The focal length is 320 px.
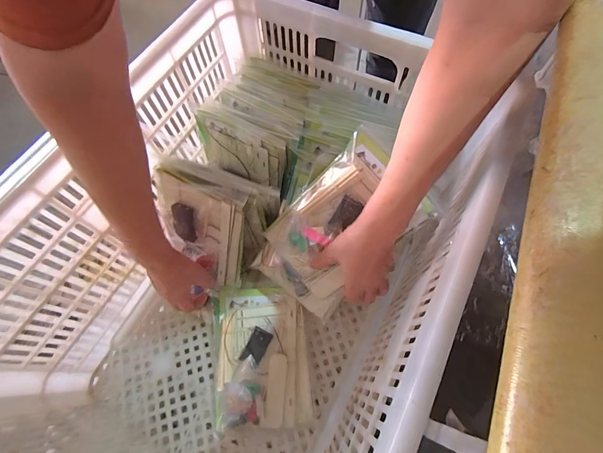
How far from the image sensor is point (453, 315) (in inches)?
9.78

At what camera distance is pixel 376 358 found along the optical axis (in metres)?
0.394

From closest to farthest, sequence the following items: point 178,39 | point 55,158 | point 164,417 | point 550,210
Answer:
point 550,210
point 55,158
point 178,39
point 164,417

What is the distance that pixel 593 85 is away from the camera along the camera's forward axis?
0.204 meters

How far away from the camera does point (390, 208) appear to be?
34.7 centimetres

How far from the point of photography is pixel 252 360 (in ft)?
1.626

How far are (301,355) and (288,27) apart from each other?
1.586ft

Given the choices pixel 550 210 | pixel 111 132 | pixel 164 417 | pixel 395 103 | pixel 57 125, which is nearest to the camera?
pixel 550 210

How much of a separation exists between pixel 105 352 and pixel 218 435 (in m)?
0.232

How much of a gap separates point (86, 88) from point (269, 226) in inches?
11.37

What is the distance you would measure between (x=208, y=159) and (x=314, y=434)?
0.460 metres

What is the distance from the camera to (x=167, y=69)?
399 mm

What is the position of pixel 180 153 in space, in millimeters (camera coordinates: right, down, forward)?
(-181, -109, 479)

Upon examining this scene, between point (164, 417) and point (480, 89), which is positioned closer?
point (480, 89)

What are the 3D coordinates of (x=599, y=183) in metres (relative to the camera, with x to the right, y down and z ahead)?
(0.163, -0.024, 0.175)

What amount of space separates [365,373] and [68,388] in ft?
1.479

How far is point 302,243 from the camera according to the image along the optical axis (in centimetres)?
45.9

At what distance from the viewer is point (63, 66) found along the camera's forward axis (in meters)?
0.244

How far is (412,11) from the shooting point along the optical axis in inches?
21.93

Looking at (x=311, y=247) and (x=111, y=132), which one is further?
(x=311, y=247)

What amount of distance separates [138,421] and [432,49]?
63.0 cm

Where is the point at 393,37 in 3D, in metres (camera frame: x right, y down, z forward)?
(0.111, -0.229, 0.386)
